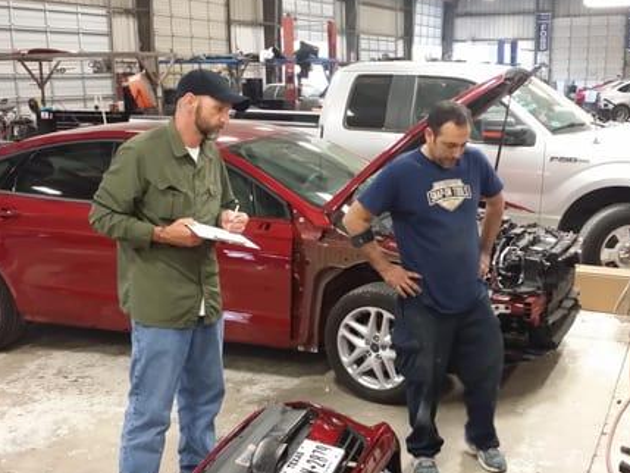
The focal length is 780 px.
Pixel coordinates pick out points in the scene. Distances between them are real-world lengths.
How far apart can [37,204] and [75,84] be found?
618 inches

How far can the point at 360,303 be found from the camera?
4.20 metres

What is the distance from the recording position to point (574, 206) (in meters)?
6.35

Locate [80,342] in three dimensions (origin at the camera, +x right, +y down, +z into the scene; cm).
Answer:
(-161, 73, 546)

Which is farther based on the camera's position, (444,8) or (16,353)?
(444,8)

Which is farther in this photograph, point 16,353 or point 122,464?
point 16,353

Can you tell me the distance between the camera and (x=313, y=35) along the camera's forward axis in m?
27.0

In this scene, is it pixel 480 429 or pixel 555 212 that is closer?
pixel 480 429

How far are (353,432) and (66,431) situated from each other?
1977 millimetres

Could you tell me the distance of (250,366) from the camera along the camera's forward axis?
4917mm

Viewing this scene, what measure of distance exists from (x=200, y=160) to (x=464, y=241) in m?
1.14

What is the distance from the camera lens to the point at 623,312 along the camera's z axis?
17.3 feet

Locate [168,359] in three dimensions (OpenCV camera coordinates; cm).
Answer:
(-55, 46, 298)

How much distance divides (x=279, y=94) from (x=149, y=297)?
1254cm

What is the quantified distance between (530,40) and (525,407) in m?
33.2

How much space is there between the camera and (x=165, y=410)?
3.00 metres

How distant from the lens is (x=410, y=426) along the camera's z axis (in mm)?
3772

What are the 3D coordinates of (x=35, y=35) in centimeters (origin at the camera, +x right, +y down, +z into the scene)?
(-643, -463, 1843)

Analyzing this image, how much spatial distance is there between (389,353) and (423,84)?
3216mm

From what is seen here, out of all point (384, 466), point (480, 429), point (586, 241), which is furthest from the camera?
point (586, 241)

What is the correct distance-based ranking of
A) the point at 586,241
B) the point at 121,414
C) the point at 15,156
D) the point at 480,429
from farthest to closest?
the point at 586,241, the point at 15,156, the point at 121,414, the point at 480,429

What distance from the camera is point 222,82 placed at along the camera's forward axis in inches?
114

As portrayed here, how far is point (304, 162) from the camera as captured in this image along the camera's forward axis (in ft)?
16.1
